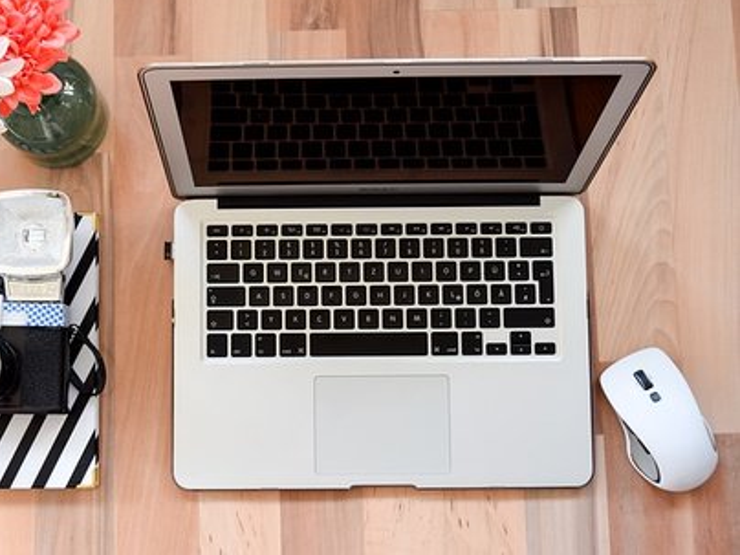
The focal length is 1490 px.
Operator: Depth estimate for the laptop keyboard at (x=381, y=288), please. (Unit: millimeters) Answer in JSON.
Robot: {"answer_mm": 1125}
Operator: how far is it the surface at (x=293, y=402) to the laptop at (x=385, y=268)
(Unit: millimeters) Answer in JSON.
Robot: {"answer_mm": 123}
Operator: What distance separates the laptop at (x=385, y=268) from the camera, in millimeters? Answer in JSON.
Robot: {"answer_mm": 1127}
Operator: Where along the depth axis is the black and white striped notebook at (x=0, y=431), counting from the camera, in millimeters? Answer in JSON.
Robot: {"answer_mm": 1147}
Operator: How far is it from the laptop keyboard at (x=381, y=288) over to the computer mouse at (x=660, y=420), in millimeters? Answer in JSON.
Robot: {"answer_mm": 227}
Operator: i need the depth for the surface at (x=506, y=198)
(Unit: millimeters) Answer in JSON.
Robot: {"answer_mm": 1129}
